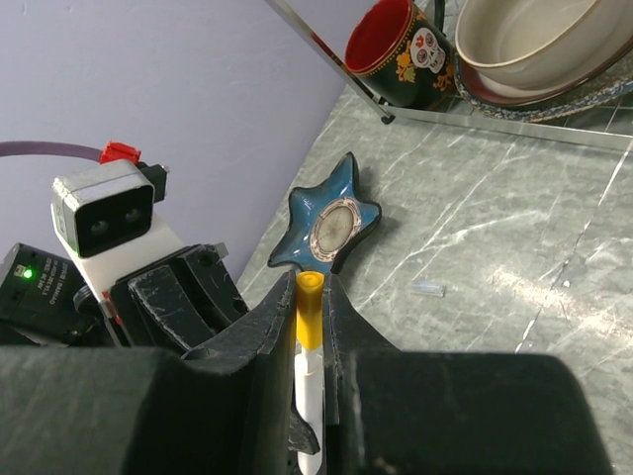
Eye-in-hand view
In this photo, of the surface at column 289, row 117 and the surface at column 430, row 411, the more distant one is the surface at column 289, row 117.
Relative to the camera, the surface at column 471, row 331 sits at a depth of 38.2 cm.
Measured from the camera, the surface at column 544, row 236 is 36.7 cm away.
The surface at column 450, row 113 is at a depth of 45.7 cm.
Measured from the camera, the surface at column 610, row 282 is 31.4 cm away.
The surface at column 532, row 38 has a depth from the camera of 40.3 cm.
